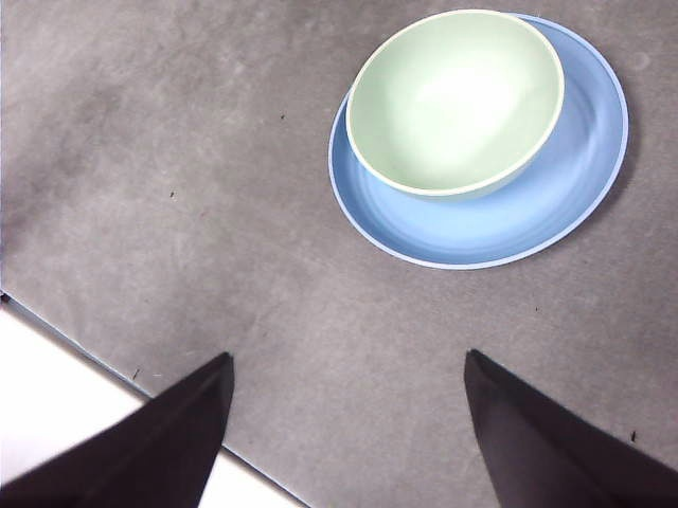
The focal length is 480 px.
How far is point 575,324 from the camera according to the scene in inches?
11.56

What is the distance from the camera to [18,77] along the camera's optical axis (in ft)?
1.89

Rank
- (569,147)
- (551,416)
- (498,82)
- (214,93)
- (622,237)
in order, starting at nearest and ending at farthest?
(551,416), (622,237), (569,147), (498,82), (214,93)

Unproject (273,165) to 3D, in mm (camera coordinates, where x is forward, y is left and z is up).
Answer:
(408, 63, 74)

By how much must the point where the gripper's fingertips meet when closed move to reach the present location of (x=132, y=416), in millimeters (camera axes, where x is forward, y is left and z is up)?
(-33, 41, -1)

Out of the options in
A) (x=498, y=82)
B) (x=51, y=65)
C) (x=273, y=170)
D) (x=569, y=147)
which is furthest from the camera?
(x=51, y=65)

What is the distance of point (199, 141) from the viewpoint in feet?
1.46

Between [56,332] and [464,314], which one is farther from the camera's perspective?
[56,332]

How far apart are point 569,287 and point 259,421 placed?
0.23 metres

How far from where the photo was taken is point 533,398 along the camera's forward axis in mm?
94

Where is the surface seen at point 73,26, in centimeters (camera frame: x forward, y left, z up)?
(57.2, 32.7, 27.0)

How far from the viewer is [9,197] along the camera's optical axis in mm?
506

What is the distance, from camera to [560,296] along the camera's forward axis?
302 mm

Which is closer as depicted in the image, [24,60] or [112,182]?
[112,182]

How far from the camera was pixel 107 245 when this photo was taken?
43.9 cm

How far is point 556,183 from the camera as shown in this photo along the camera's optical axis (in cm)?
32.2

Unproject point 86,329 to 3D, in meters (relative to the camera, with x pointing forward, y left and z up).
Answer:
(0.414, 0.225, -0.067)

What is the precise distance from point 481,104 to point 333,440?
0.874 ft

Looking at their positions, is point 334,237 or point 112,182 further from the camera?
point 112,182

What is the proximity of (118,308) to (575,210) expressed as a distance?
1.197 feet

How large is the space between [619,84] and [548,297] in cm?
14.4

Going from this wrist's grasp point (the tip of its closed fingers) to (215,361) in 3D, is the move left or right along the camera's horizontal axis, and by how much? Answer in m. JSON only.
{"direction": "left", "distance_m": 0.033}

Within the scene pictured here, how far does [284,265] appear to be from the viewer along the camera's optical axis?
37.4 cm

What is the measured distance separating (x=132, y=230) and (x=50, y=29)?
1.126 feet

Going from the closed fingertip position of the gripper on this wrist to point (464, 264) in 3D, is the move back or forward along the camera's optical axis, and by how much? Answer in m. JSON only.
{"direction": "forward", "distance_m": 0.188}

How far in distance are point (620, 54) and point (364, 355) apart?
0.28m

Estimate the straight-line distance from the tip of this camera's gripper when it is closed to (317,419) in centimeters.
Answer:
22.0
